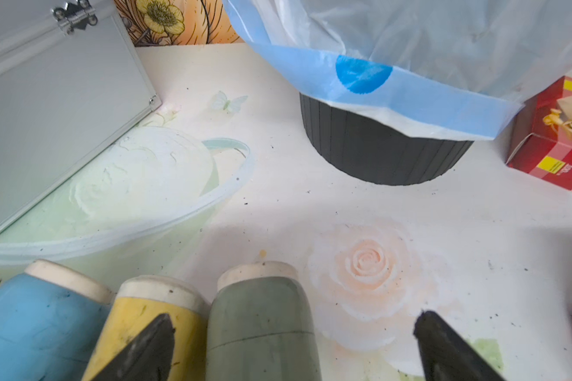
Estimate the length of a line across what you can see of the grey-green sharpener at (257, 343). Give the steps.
Actual span ~ 5.4 cm
Opposite edges: (206, 351), (315, 336)
Span in the image = sqrt((315 - 206)**2 + (351 - 336)**2) = 110 px
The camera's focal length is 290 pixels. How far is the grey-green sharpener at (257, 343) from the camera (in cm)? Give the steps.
Distance = focal length * actual span / span in the image = 290 * 5.4 / 110 = 14.2 cm
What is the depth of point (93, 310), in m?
0.168
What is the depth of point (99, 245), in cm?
25.8
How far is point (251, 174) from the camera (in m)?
0.299
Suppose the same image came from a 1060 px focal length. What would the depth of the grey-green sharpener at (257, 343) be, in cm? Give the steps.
Distance = focal length * actual span / span in the image = 1060 * 5.4 / 110 = 52.0 cm
